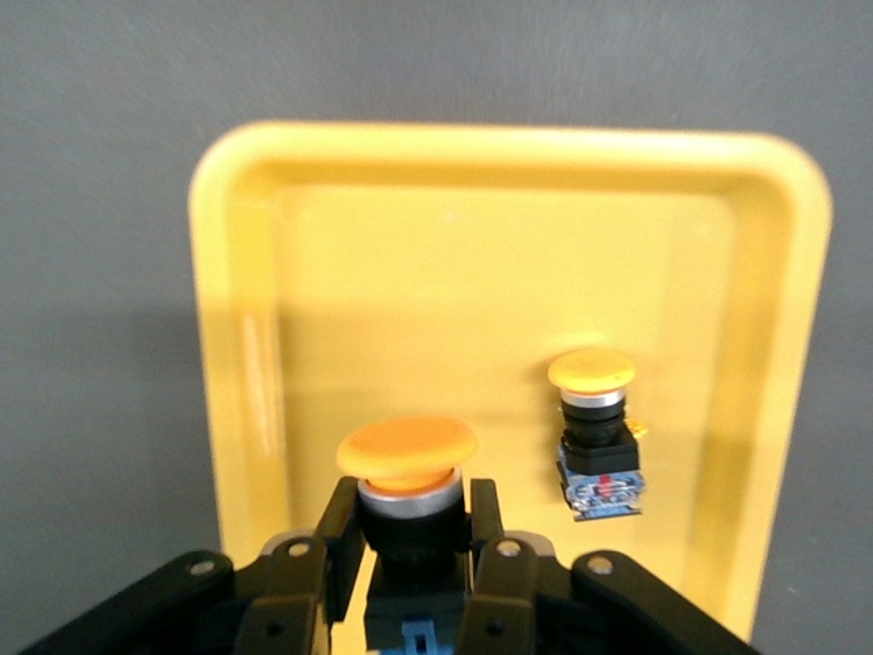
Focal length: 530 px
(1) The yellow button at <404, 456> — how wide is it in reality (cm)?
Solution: 4 cm
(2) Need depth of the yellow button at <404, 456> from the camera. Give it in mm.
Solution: 144 mm
